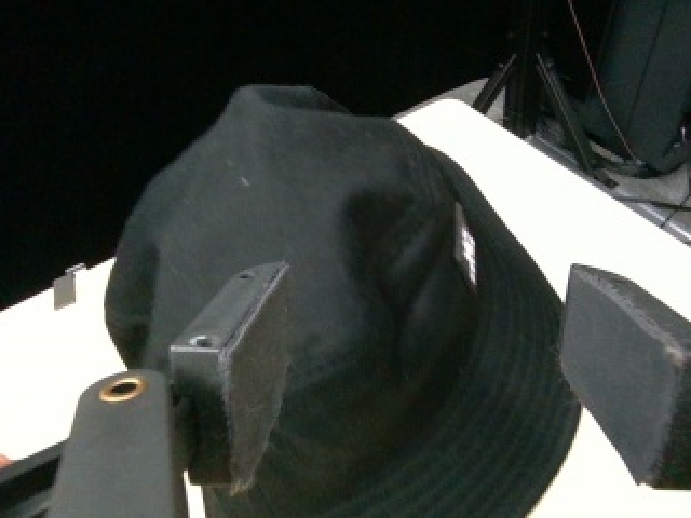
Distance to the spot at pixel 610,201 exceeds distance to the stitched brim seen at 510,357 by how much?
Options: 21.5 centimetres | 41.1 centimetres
21.5 centimetres
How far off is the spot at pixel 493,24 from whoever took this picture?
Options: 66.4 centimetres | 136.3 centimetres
136.3 centimetres
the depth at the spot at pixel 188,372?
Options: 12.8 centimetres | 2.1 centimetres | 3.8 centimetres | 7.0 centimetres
7.0 centimetres
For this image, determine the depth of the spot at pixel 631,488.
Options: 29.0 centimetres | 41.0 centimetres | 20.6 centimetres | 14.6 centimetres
29.0 centimetres
